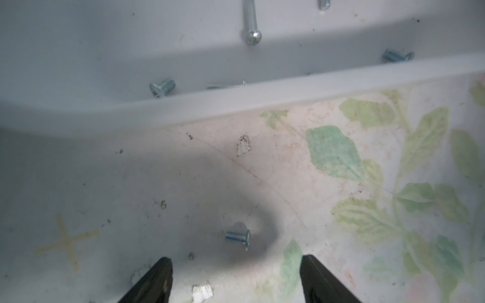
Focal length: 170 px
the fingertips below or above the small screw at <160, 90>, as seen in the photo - below
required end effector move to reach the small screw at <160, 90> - left by 4 centimetres, up by 8 centimetres and forward by 4 centimetres
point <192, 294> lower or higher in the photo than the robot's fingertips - lower
